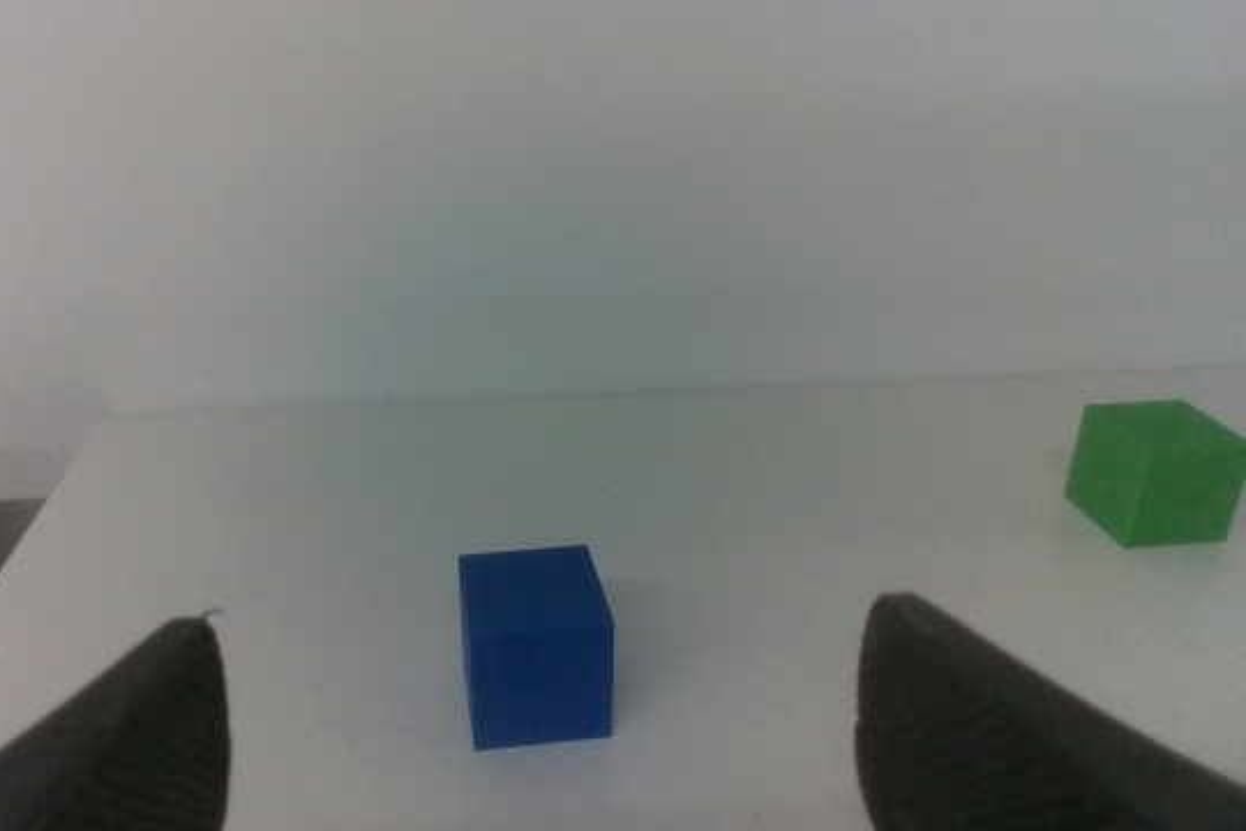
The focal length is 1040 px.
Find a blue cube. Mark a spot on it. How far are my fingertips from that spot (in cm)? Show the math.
Where the fingertips would meet: at (551, 671), depth ~ 11.9 cm
Blue cube: at (531, 642), depth ~ 35.4 cm
Ahead = object depth - fingertip depth = 35.4 - 11.9 = 23.5 cm
Right of the fingertips ~ 0.1 cm
Down from the fingertips ~ 4.7 cm
Straight-line distance = sqrt(ahead**2 + right**2 + down**2) = sqrt(23.5**2 + 0.1**2 + 4.7**2) = 24.0 cm
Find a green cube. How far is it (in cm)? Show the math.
Position in the image: (1152, 472)
Edges: (1154, 402), (1154, 545)
Size in the image = 545 - 402 = 143 px
True size ~ 6.7 cm
Depth = focal length * true size / size in the image = 1040 * 6.7 / 143 = 48.7 cm
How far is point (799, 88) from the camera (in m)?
0.573
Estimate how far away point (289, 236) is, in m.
0.595
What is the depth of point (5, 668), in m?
0.424
